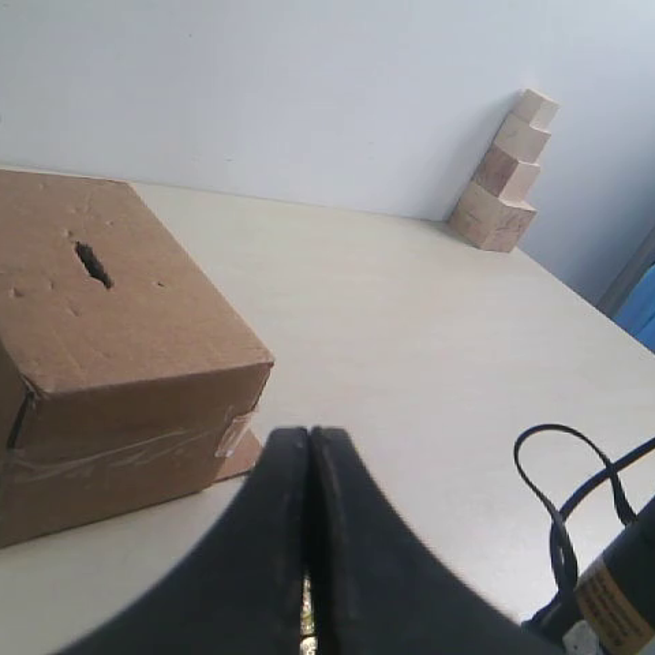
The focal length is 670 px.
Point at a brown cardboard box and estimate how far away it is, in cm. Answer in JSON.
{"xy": [90, 375], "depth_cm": 29.2}
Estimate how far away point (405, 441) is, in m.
0.53
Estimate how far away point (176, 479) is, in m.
0.38
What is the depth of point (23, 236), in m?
0.36
